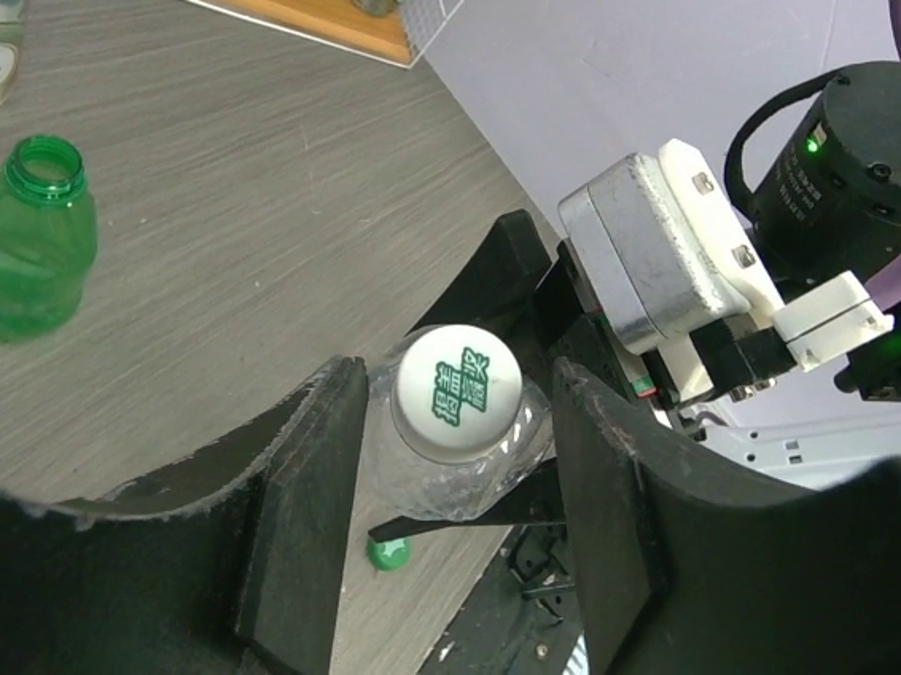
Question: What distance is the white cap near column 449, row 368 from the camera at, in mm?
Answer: 136 millimeters

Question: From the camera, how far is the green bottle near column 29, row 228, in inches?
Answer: 11.2 inches

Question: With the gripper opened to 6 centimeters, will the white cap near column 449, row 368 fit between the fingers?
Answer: yes

